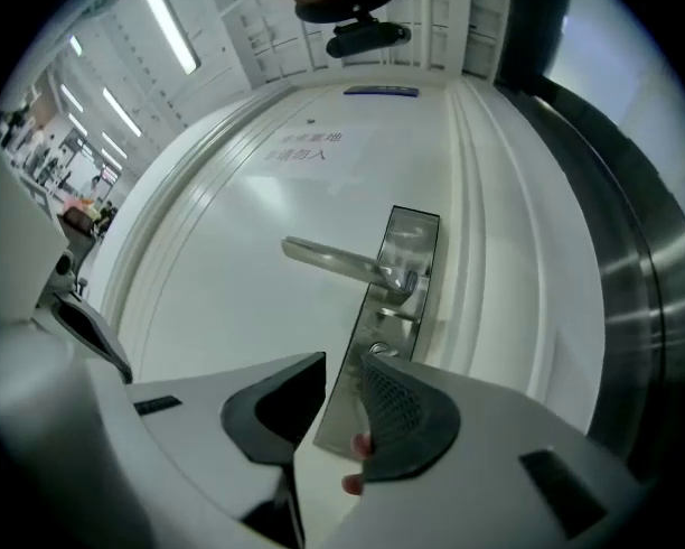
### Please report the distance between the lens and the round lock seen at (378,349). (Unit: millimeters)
The depth is 167 millimeters.

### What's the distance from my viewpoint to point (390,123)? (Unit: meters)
0.360 meters.

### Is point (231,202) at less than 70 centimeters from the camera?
yes

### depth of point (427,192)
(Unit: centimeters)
Depth: 24.2 centimeters.

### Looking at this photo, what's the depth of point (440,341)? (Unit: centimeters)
Roughly 15.0 centimeters.

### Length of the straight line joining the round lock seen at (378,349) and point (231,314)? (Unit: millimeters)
My estimate is 207 millimeters.

